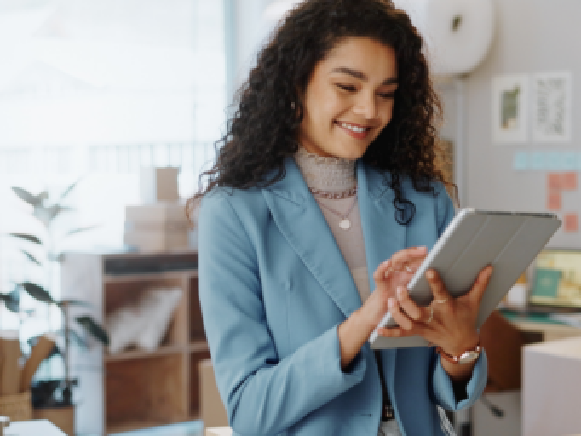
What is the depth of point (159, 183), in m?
4.703
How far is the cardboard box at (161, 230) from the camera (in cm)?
463.3
